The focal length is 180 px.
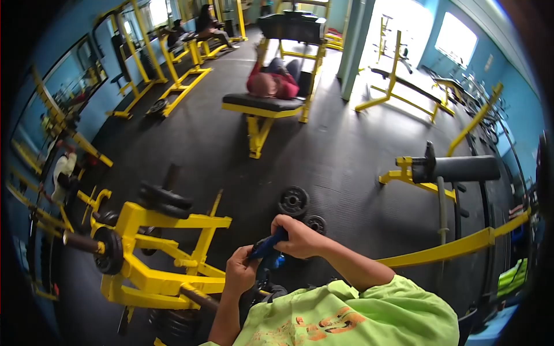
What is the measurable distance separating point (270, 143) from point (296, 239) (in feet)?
4.814

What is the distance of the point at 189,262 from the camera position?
0.841 meters

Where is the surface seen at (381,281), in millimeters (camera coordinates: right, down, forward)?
(218, 224, 277)

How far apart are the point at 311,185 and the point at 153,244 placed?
130.0cm

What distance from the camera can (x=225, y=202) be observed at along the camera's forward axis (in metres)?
1.569

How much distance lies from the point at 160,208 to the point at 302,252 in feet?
1.634

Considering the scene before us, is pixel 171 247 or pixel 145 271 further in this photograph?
pixel 171 247

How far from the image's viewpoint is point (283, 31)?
180.9 centimetres

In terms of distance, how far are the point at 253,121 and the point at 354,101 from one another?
149.5 cm

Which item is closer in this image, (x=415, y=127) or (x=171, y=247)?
(x=171, y=247)

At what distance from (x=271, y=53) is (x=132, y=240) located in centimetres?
219.2

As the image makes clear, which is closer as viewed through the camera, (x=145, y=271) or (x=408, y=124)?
(x=145, y=271)

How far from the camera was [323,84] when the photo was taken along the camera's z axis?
223.7cm

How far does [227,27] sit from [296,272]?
445.5cm

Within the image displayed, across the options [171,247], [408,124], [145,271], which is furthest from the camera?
[408,124]

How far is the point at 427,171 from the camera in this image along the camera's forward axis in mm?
1060

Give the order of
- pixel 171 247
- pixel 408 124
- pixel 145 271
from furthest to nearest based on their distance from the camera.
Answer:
pixel 408 124
pixel 171 247
pixel 145 271

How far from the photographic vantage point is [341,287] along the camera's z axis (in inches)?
14.47

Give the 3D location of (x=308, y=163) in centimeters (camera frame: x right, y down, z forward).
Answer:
(28.3, -10.4, 164.2)

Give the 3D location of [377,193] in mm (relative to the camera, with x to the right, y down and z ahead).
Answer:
(947, 179, 1510)

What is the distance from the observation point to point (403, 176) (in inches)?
51.62

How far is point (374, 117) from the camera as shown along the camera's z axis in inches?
74.38

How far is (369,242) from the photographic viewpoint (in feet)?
4.498
